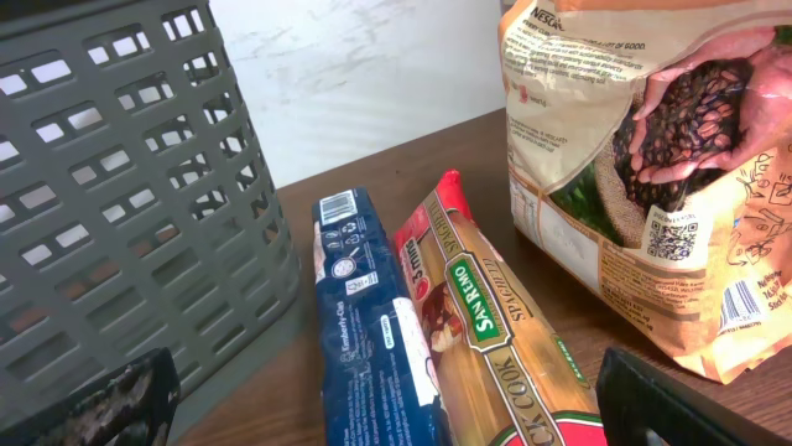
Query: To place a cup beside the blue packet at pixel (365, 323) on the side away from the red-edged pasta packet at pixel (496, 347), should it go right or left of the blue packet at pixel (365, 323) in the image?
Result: left
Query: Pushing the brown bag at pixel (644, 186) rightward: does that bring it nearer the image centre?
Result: no
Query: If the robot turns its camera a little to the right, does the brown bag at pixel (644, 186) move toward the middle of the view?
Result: yes
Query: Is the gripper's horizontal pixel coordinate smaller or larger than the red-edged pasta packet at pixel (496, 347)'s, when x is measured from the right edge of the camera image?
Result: larger
